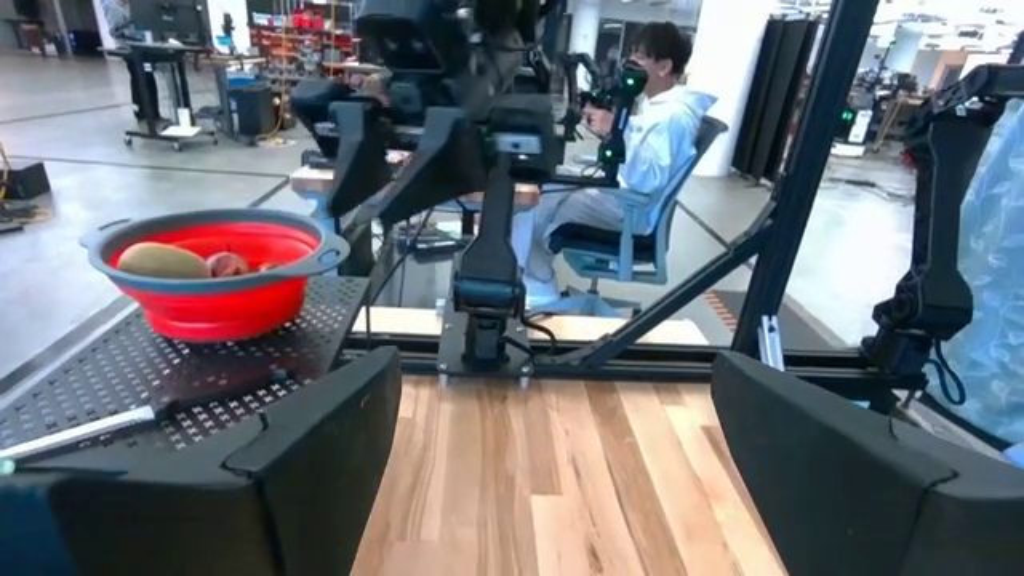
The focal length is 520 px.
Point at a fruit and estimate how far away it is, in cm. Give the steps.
Location: (151, 258)
Edges: (120, 256), (205, 265)
Size in the image = √((205 - 120)² + (265 - 256)²) = 85 px
True size ≈ 7.1 cm
Distance = focal length × true size / size in the image = 520 × 7.1 / 85 = 43.4 cm
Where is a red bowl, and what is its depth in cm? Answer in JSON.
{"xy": [212, 309], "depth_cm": 43.5}
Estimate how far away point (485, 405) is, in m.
0.65
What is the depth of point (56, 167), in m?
4.31
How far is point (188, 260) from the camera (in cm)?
45.3
